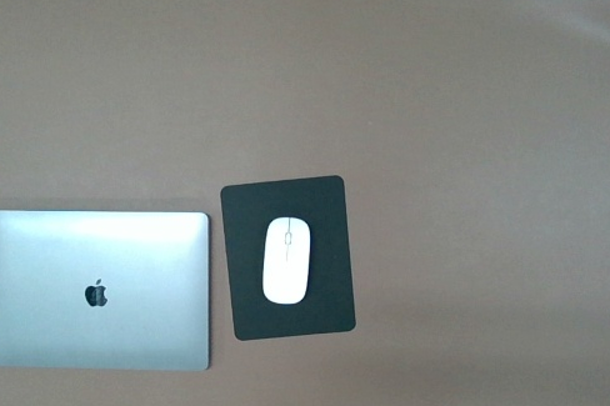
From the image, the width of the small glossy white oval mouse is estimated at 5.6 centimetres.
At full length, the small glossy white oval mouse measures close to 11.1 centimetres.
